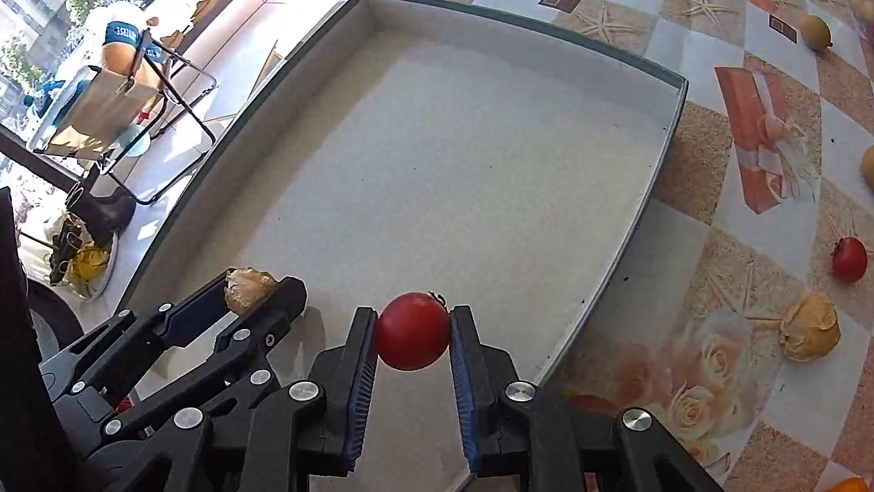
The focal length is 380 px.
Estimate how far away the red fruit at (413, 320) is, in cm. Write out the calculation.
Actual span ≈ 2.5 cm
Edge pixels: (413, 292), (413, 371)
Span in the image = 371 - 292 = 79 px
Depth = focal length * actual span / span in the image = 380 * 2.5 / 79 = 12.0 cm
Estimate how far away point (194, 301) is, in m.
0.160
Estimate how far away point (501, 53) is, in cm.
20.4
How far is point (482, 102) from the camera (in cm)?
19.7
